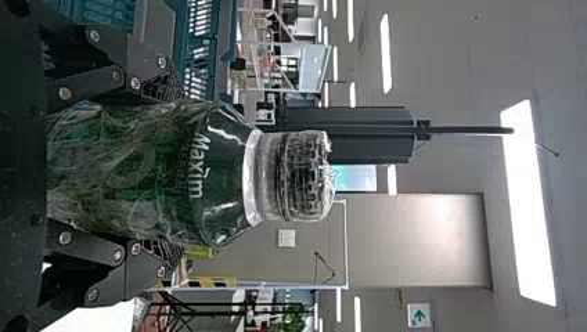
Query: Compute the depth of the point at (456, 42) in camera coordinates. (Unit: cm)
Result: Looks like 276.7cm.
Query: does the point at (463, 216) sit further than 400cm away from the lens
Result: no
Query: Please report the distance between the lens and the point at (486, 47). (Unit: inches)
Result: 91.4in.
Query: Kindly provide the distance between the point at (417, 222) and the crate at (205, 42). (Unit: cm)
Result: 210.4cm
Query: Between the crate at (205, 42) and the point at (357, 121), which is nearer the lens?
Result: I'd say the crate at (205, 42).
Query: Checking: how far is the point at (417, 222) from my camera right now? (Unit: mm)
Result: Looks like 2301mm.
